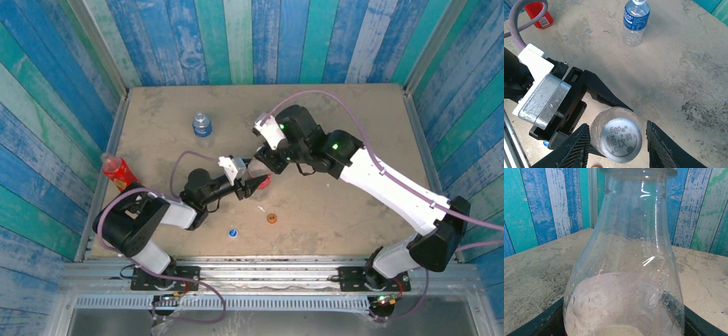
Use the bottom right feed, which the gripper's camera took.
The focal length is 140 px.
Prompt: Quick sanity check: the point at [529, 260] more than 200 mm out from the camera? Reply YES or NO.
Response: YES

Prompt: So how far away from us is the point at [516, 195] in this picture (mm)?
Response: 471 mm

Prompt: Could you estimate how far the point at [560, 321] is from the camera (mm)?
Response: 72 mm

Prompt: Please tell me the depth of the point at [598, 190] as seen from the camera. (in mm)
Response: 773 mm

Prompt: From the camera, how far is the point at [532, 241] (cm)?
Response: 55.5 cm

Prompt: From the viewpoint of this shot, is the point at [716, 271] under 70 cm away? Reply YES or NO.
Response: YES

